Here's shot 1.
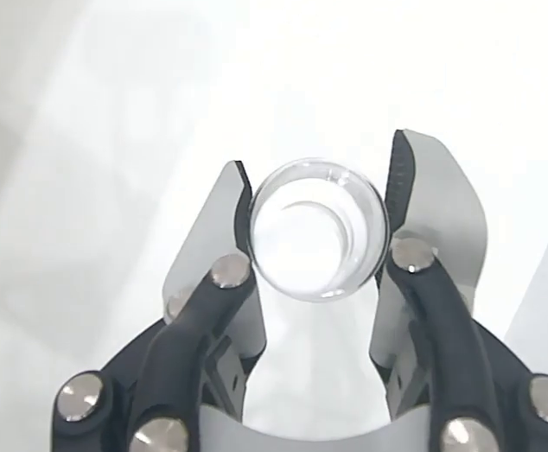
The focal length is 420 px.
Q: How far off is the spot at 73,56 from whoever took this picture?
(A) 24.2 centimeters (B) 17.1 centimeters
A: A
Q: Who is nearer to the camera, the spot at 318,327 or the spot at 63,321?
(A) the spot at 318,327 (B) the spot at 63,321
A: A
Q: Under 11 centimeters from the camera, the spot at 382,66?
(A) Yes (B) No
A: B
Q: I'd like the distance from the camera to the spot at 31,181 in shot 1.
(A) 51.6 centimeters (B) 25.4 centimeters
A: B
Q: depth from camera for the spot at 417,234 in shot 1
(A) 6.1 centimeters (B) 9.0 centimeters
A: B
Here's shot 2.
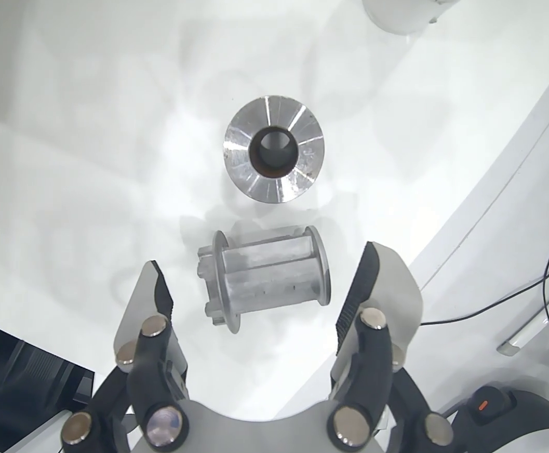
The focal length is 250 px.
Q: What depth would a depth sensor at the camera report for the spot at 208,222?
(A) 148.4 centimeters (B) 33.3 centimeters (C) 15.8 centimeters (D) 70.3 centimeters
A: C
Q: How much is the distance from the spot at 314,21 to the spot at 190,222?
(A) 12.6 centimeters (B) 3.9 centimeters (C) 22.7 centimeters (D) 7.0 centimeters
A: A
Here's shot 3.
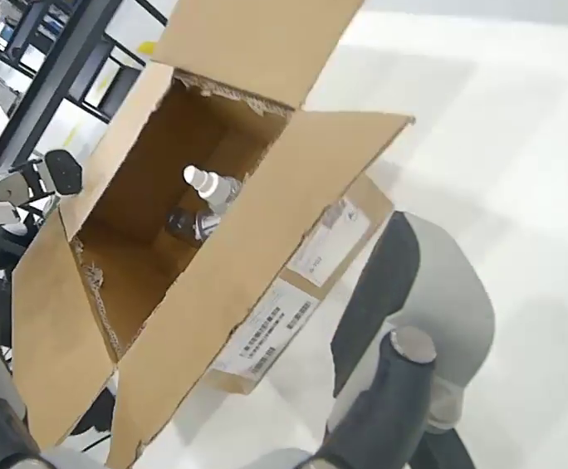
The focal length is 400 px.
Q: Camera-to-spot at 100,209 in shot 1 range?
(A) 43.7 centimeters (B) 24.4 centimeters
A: B
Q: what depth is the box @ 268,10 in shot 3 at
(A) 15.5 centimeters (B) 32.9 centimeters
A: B
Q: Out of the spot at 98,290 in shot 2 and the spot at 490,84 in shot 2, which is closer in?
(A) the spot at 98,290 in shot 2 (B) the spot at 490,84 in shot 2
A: B
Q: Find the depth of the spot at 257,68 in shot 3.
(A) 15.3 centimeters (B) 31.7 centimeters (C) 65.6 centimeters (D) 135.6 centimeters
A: B
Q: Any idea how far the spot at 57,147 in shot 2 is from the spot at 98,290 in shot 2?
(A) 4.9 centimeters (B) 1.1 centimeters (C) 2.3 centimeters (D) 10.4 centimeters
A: D
